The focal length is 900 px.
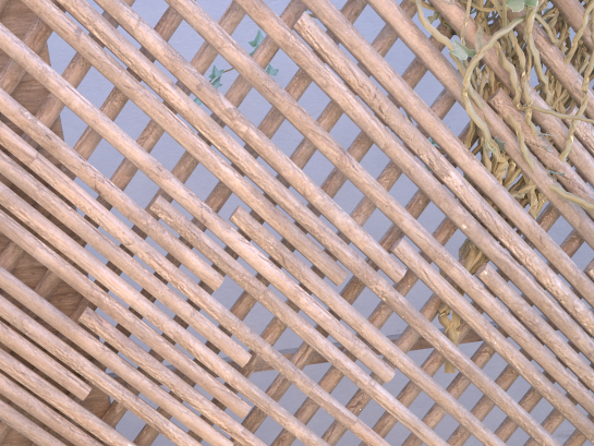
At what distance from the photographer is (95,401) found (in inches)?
70.9

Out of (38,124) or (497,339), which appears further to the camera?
(497,339)

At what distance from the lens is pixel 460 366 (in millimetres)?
1884

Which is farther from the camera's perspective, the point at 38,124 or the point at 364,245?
the point at 364,245

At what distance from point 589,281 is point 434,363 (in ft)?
1.15

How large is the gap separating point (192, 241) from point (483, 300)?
1.95 ft

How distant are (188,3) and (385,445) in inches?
33.8

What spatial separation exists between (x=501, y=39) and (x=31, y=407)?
110 centimetres

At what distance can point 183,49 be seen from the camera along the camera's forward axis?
3.24m

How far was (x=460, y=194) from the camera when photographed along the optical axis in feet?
6.16

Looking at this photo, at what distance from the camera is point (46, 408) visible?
5.57ft

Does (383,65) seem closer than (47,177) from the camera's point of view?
No

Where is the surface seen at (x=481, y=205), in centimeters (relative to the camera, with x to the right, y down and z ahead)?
(36, -3, 188)

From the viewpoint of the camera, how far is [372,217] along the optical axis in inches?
131

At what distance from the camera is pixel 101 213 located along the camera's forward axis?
1721mm

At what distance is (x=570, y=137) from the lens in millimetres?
1908

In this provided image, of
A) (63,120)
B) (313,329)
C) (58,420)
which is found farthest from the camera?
(63,120)

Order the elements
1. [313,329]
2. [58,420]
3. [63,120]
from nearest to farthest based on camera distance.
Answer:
1. [58,420]
2. [313,329]
3. [63,120]

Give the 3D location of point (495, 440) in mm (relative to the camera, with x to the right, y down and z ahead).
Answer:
(426, 436, 1903)

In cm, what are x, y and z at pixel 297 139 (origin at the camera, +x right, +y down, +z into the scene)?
(0, -25, 328)

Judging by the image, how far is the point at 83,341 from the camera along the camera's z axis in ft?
5.61

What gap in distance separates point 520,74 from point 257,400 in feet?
2.53

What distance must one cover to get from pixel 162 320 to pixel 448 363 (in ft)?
1.98
